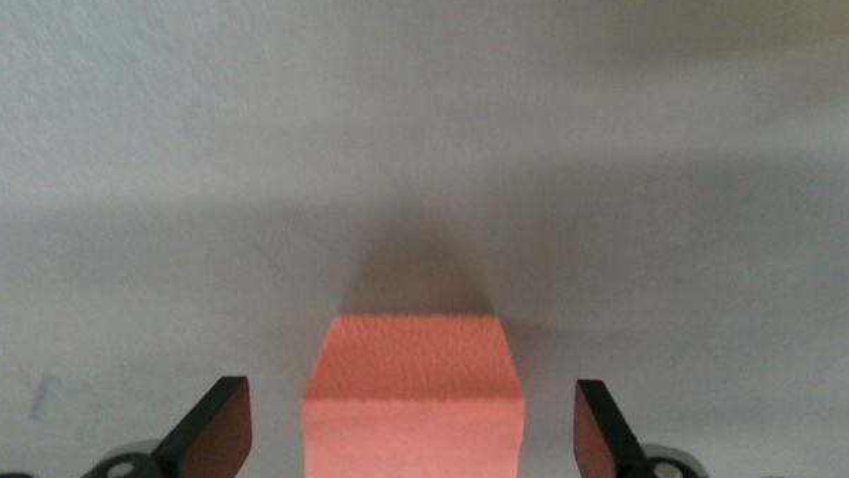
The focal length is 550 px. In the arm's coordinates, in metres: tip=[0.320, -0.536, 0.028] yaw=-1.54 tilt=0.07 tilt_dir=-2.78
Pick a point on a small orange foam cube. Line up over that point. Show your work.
Small orange foam cube: pixel (410, 424)
Going straight down, the gripper lands at: (411, 410)
Offset right in the picture ~ 0.001 m
Offset up in the picture ~ 0.010 m, after correcting for the viewing angle (in raw pixels, the point is below the landing spot)
Picture right, in the arm's axes = (cos(yaw), sin(yaw)) = (cos(-1.54), sin(-1.54)) = (0.031, -1.000)
Picture up, in the arm's axes = (-sin(yaw), cos(yaw)) = (1.000, 0.031)
Move = offset right * picture right + offset up * picture up = 0.001 * (0.031, -1.000) + 0.010 * (1.000, 0.031) = (0.010, -0.001) m
Target = tip + move = (0.320, -0.536) + (0.010, -0.001) = (0.330, -0.537) m
Distance to move = sqrt(0.010**2 + (-0.001)**2) = 0.010 m
Already lined up (within 0.02 m)? 0.010 < 0.02, so yes
